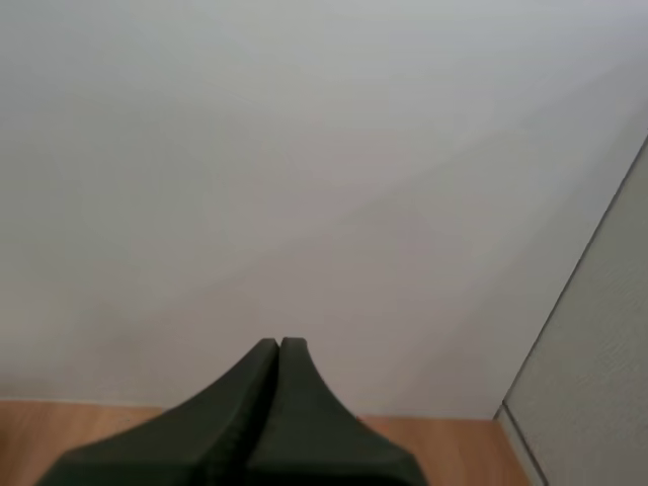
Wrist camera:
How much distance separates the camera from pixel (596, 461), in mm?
501
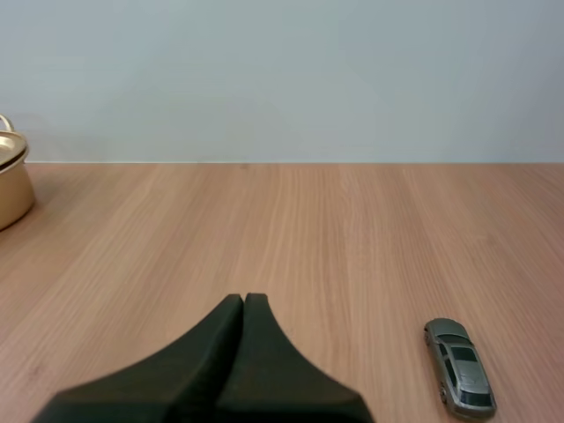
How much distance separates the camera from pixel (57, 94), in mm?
460
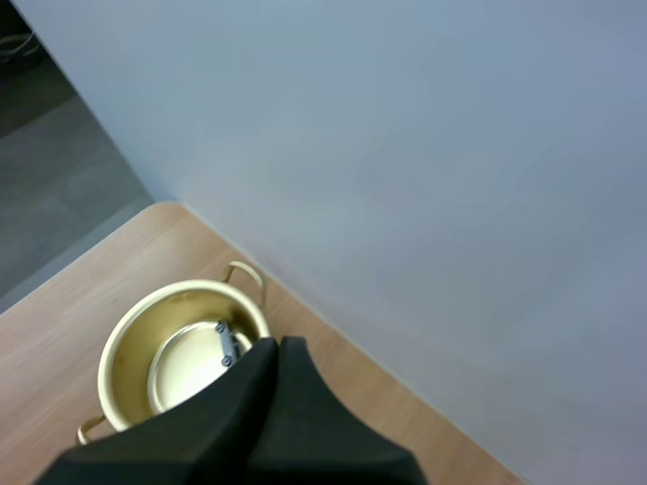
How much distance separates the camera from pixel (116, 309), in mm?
486
